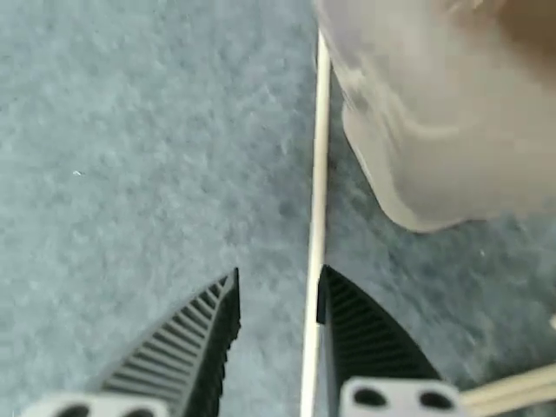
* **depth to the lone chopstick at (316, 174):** 7.1 in
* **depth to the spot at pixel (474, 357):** 6.3 in
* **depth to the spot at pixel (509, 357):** 6.2 in
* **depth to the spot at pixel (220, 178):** 7.6 in
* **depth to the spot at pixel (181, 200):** 7.8 in
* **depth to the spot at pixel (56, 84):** 8.6 in
